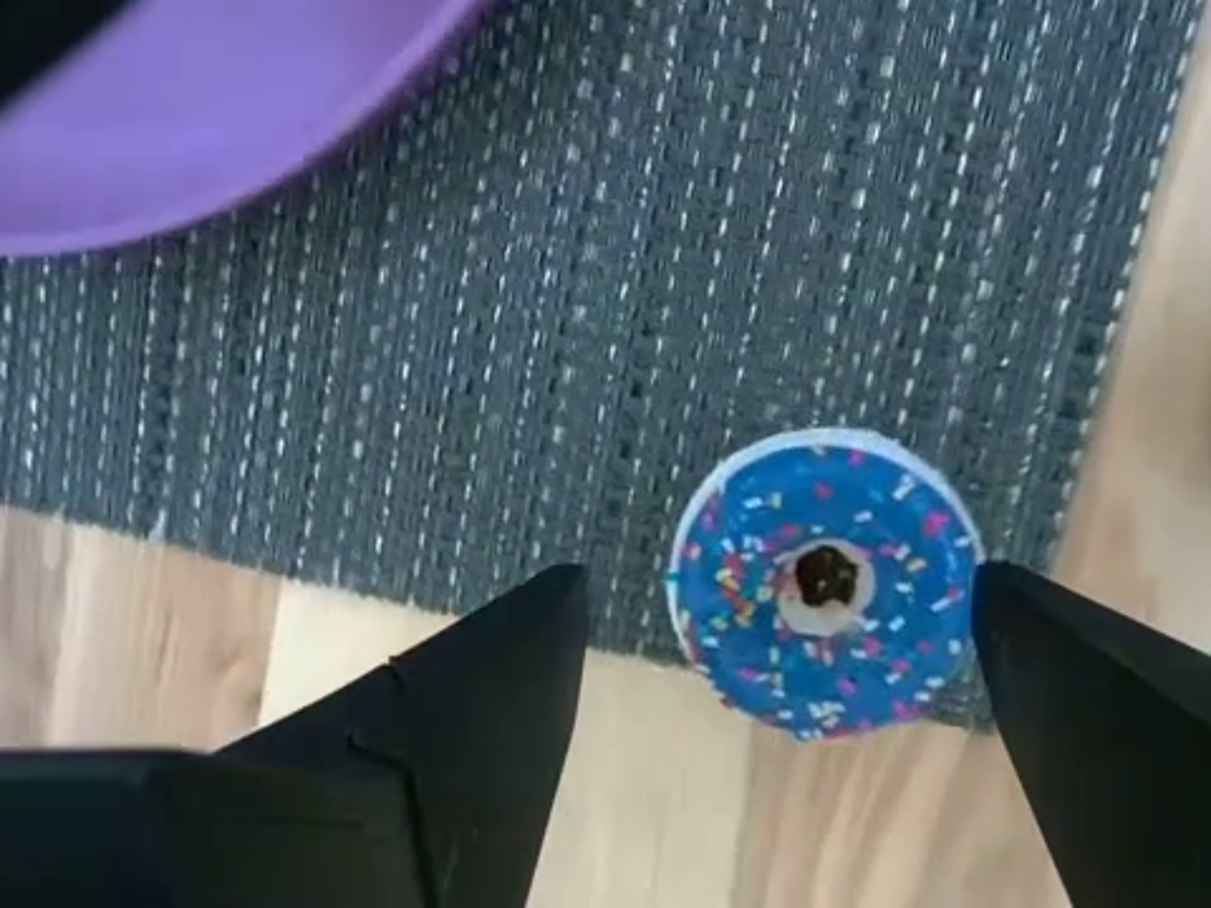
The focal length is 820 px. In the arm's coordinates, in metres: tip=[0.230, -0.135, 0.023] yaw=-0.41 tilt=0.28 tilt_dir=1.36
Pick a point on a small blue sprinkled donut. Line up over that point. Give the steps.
Small blue sprinkled donut: pixel (826, 578)
Where the gripper would land: (787, 598)
Gap right in the image ~ 0.006 m
Gap up in the image ~ 0.002 m
Image right, in the arm's axes = (cos(yaw), sin(yaw)) = (cos(-0.41), sin(-0.41)) = (0.917, -0.399)
Image up, in the arm's axes = (-sin(yaw), cos(yaw)) = (0.399, 0.917)
Move = gap right * image right + gap up * image up = 0.006 * (0.917, -0.399) + 0.002 * (0.399, 0.917) = (0.006, -0.001) m
Target = tip + move = (0.230, -0.135) + (0.006, -0.001) = (0.236, -0.136) m
Length of the move = sqrt(0.006**2 + (-0.001)**2) = 0.006 m
Lined up before moving (within 0.02 m)? 0.006 < 0.02, so yes
